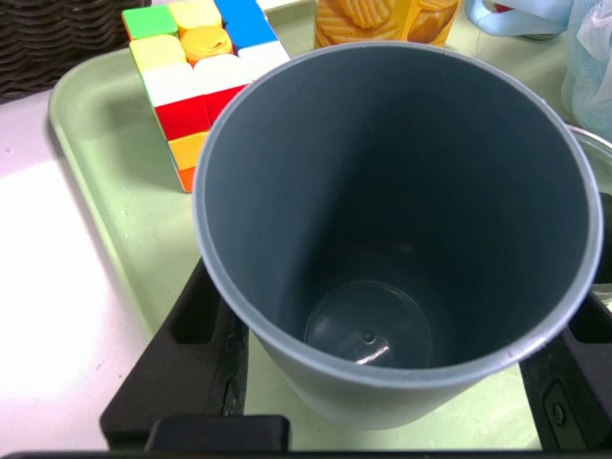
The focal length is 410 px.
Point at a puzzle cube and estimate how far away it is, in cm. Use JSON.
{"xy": [204, 45], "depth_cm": 16.2}
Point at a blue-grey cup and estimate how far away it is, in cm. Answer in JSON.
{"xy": [398, 204], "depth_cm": 12.5}
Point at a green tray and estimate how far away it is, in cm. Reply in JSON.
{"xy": [114, 145], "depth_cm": 20.2}
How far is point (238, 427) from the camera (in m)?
0.061
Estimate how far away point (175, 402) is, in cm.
6.7
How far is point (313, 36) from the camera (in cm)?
23.6
